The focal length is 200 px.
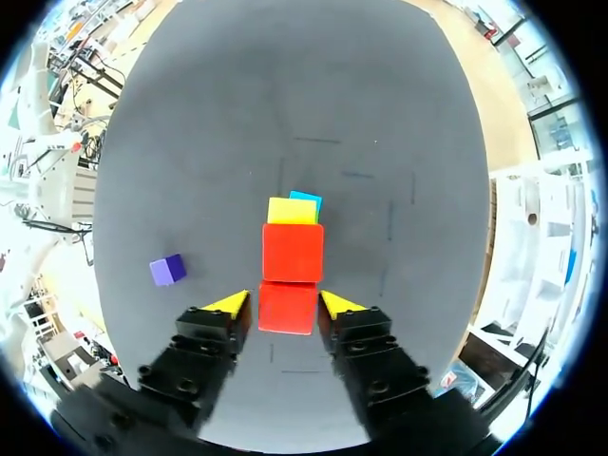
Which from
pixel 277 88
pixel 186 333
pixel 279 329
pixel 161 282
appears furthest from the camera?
pixel 277 88

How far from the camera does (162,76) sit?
214 mm

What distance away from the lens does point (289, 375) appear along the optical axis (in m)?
0.221

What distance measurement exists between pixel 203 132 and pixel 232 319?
8.73 inches

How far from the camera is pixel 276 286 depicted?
0.113 metres

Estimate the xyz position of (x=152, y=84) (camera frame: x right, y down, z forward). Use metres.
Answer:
(-0.234, -0.232, 0.215)

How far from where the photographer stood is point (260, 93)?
0.698 ft

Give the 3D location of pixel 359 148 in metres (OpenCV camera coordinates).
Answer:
(0.078, -0.084, 0.212)

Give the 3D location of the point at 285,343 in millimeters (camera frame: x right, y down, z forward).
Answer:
(-8, 153, 220)

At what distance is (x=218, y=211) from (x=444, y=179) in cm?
29.1

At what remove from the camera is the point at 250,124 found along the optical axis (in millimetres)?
214

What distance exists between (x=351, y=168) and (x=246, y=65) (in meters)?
0.206

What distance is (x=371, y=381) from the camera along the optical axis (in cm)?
4.3

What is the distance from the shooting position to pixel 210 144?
21.6cm

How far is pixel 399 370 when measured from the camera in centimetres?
4.5

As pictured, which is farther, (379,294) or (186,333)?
(379,294)

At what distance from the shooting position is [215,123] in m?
0.215

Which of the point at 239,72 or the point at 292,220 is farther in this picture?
the point at 239,72

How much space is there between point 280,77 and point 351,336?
27.6 centimetres

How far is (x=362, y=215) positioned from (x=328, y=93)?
15.6 cm

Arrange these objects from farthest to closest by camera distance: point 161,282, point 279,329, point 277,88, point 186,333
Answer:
point 277,88
point 161,282
point 279,329
point 186,333

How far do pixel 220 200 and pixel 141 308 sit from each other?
22.0 cm
